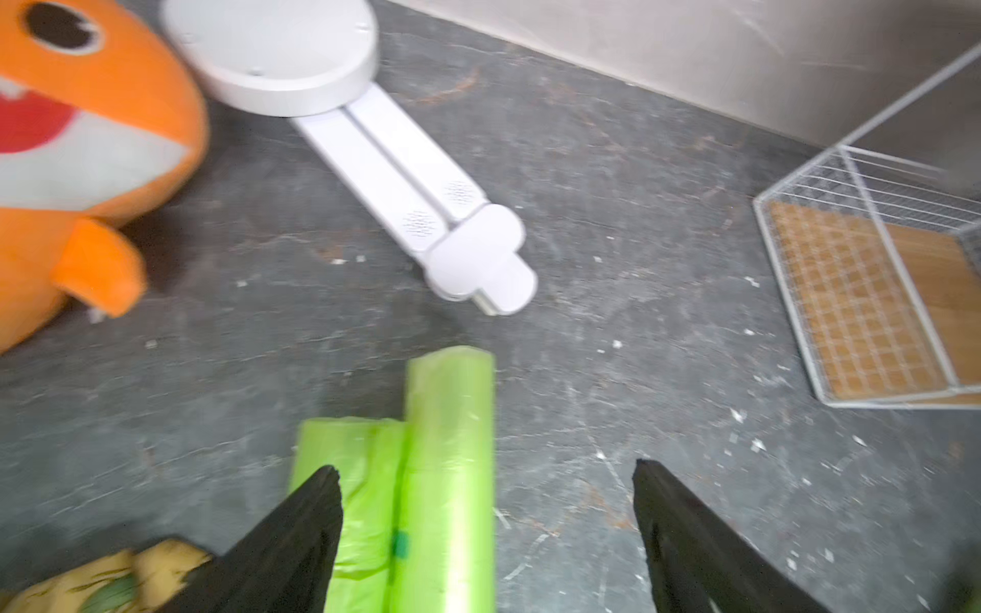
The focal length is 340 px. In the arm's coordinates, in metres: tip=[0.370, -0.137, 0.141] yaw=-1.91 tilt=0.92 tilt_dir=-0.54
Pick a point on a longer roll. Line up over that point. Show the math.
Longer roll: pixel (452, 452)
Where the gripper would land: (446, 476)
Gap right in the image ≈ 0.003 m
Gap up in the image ≈ 0.010 m
Image right, in the arm's axes = (cos(yaw), sin(yaw)) = (cos(-1.91), sin(-1.91)) = (-0.333, -0.943)
Image up, in the arm's axes = (-sin(yaw), cos(yaw)) = (0.943, -0.333)
Move = gap right × image right + gap up × image up = 0.003 × (-0.333, -0.943) + 0.010 × (0.943, -0.333) = (0.008, -0.006) m
Goal = tip + move = (0.370, -0.137) + (0.008, -0.006) = (0.378, -0.143) m
Distance to move = √(0.008² + (-0.006)²) = 0.010 m
Lined up before moving (within 0.02 m)? 0.010 < 0.02, so yes
